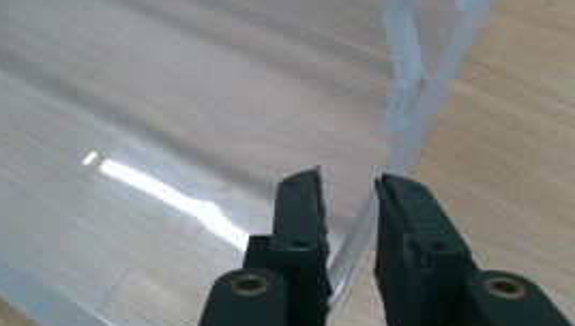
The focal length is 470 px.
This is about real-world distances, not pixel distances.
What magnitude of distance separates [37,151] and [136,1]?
111 millimetres

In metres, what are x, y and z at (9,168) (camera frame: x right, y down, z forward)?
(-0.143, 0.003, 0.244)

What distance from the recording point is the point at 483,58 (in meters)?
0.250

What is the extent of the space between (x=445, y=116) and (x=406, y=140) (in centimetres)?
2.6

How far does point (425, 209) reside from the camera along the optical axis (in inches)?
3.49

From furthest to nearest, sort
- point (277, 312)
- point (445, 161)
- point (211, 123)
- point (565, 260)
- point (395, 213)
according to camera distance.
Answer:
point (211, 123) > point (445, 161) > point (565, 260) > point (395, 213) > point (277, 312)

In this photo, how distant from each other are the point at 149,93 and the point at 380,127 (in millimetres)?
126

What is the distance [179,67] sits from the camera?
265mm

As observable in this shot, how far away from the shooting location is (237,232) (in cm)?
21.4

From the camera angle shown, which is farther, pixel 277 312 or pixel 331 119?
pixel 331 119

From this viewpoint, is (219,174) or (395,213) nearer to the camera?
(395,213)

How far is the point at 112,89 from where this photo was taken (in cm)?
26.2

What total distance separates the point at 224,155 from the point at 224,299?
6.61 inches

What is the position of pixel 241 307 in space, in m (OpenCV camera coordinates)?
(-0.007, 0.021, 0.068)

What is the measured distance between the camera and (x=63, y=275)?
21.3 centimetres

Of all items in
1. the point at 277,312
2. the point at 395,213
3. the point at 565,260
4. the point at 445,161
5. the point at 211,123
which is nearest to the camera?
the point at 277,312

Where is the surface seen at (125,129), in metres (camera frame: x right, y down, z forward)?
(-0.084, -0.017, 0.248)

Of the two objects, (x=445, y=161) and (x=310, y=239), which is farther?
(x=445, y=161)

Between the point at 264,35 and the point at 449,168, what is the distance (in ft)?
0.420

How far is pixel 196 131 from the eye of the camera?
243 mm

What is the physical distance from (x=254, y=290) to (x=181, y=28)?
0.235 meters

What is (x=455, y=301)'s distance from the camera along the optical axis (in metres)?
0.074

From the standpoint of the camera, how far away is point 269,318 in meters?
0.065
